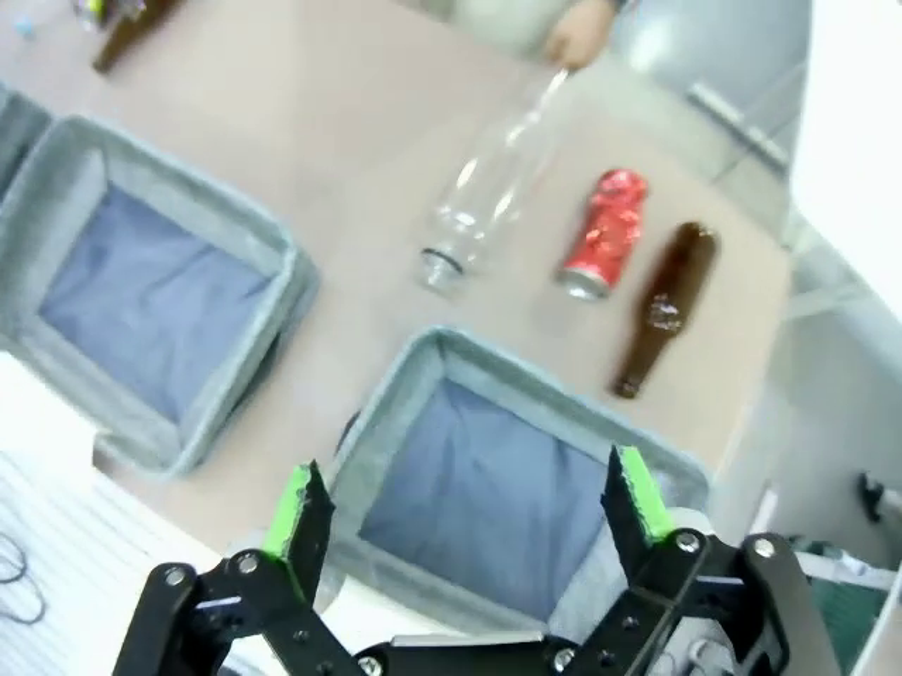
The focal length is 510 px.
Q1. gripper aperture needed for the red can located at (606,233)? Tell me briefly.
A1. Probably around 0.054 meters.

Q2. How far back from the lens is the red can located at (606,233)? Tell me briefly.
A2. About 0.452 meters.

